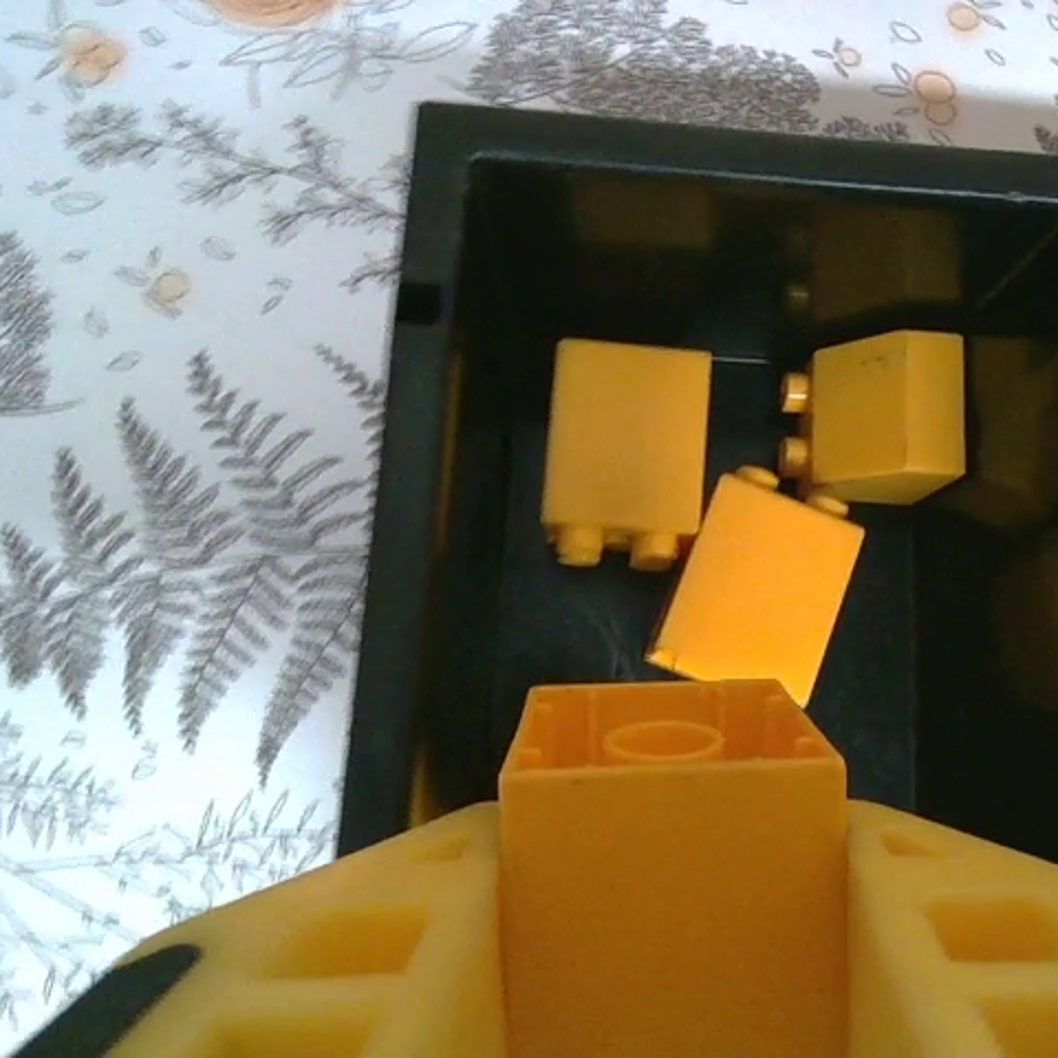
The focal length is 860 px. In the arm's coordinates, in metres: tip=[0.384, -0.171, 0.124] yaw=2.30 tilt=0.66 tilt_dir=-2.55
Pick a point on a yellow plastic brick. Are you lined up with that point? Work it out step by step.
Yellow plastic brick: at (668, 807)
Where the gripper would land if lowered vertically: (674, 844)
Error right in the image ≈ -0.002 m
Error up in the image ≈ 0.006 m
Image right, in the arm's axes = (cos(yaw), sin(yaw)) = (cos(2.30), sin(2.30)) = (-0.666, 0.746)
Image up, in the arm's axes = (-sin(yaw), cos(yaw)) = (-0.746, -0.666)
Move = error right × image right + error up × image up = -0.002 × (-0.666, 0.746) + 0.006 × (-0.746, -0.666) = (-0.003, -0.005) m
Target = tip + move = (0.384, -0.171) + (-0.003, -0.005) = (0.381, -0.176) m
Length of the move = √((-0.003)² + (-0.005)²) = 0.006 m
Lined up (within 0.02 m)? 0.006 < 0.02, so yes
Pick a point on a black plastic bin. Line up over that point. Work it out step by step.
Black plastic bin: at (384, 549)
Where the gripper would land if lowered vertically: (674, 844)
Error right in the image ≈ -0.038 m
Error up in the image ≈ 0.037 m
Image right, in the arm's axes = (cos(yaw), sin(yaw)) = (cos(2.30), sin(2.30)) = (-0.666, 0.746)
Image up, in the arm's axes = (-sin(yaw), cos(yaw)) = (-0.746, -0.666)
Move = error right × image right + error up × image up = -0.038 × (-0.666, 0.746) + 0.037 × (-0.746, -0.666) = (-0.002, -0.053) m
Target = tip + move = (0.384, -0.171) + (-0.002, -0.053) = (0.382, -0.224) m
Length of the move = √((-0.002)² + (-0.053)²) = 0.053 m
Already lined up (within 0.02 m)? 0.053 ≥ 0.02, so no
